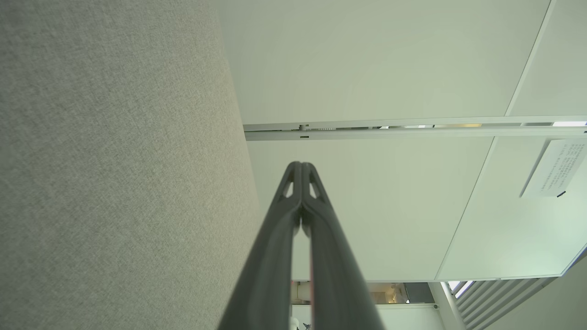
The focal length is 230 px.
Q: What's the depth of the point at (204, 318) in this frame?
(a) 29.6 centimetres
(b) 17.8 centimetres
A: (a)
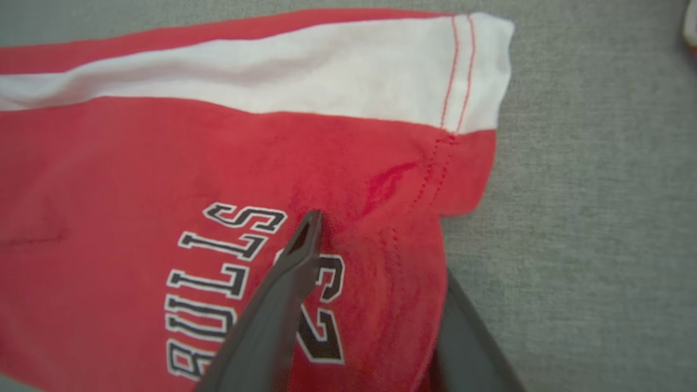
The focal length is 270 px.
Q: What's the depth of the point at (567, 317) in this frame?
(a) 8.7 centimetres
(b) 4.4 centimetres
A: (a)
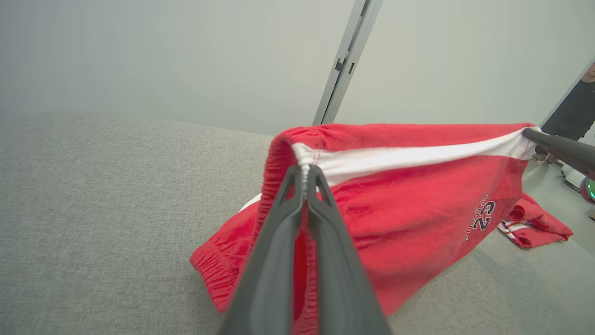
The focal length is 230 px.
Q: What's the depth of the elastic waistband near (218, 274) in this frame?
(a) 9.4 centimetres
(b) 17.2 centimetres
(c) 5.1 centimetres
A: (b)
